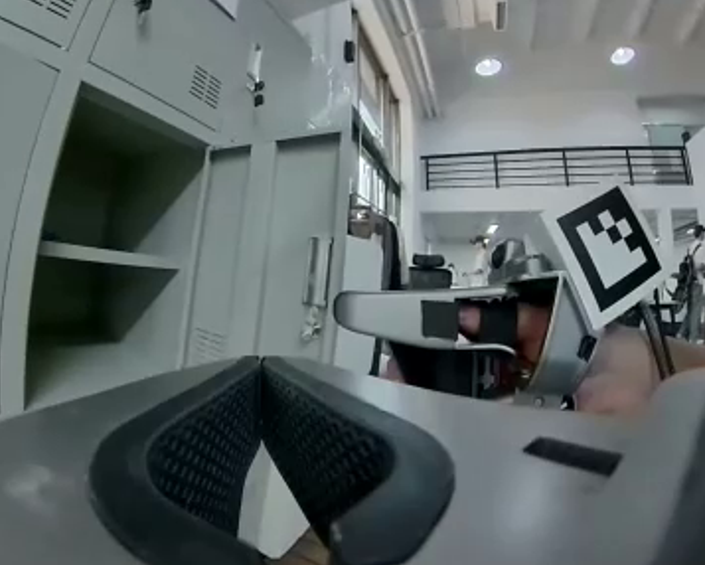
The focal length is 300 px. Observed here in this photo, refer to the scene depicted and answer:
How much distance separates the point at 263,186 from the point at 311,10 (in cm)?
165.1

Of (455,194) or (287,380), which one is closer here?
(287,380)

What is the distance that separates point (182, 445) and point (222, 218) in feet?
1.40

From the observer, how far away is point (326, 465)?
8.3 cm

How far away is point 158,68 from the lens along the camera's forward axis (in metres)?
0.30

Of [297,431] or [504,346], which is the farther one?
[504,346]

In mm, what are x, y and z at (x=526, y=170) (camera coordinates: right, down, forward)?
(3731, -2096, 5953)

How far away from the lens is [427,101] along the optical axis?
19.646 feet

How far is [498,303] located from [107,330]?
0.74 metres

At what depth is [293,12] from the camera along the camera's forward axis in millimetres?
1270

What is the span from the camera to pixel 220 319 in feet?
1.40

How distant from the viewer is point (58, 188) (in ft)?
1.38

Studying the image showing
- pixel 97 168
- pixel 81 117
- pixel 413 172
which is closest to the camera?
pixel 81 117

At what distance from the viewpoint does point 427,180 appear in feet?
21.34

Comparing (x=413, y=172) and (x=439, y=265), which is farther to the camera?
(x=413, y=172)

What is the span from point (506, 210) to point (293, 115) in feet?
21.16

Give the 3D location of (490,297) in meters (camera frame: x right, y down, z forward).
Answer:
(0.076, 0.010, 0.171)

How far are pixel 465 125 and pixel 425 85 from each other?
4.101ft

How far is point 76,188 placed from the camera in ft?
1.52

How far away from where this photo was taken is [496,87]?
575.2 cm

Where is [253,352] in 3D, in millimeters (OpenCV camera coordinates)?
(-131, 101, 403)

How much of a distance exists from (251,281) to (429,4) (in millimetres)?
5750

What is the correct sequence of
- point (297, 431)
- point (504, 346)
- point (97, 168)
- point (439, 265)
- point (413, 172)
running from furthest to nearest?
point (413, 172) → point (439, 265) → point (97, 168) → point (504, 346) → point (297, 431)
